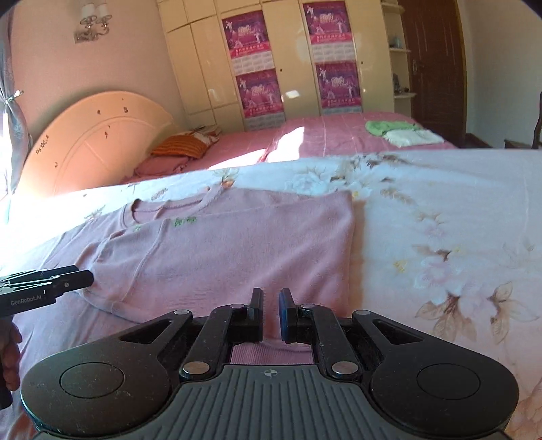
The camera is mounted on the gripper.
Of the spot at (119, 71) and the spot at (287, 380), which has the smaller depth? The spot at (287, 380).
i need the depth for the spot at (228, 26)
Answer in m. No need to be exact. ~1.7m.
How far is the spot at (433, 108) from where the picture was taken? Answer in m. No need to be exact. ~2.2m.
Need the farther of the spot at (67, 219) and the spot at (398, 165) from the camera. The spot at (67, 219).
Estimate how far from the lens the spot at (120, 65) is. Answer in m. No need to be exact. ~1.3m.
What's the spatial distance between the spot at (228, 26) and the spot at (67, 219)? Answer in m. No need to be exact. ~2.2m.
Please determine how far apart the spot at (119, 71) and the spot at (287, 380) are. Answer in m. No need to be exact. ~2.0m.
